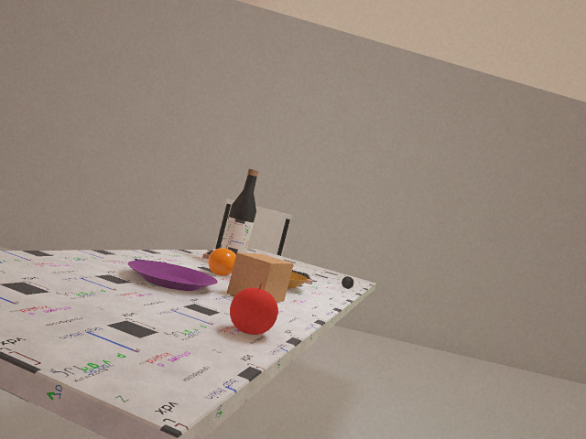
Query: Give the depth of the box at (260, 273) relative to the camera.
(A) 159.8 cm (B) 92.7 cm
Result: (B) 92.7 cm
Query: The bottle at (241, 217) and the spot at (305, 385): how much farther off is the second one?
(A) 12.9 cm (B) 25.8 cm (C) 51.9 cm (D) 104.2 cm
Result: (D) 104.2 cm
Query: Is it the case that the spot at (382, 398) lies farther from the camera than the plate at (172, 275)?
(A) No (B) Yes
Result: (B) Yes
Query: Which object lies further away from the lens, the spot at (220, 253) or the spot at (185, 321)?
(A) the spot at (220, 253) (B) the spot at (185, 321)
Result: (A) the spot at (220, 253)
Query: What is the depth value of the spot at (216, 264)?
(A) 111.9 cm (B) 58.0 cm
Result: (A) 111.9 cm
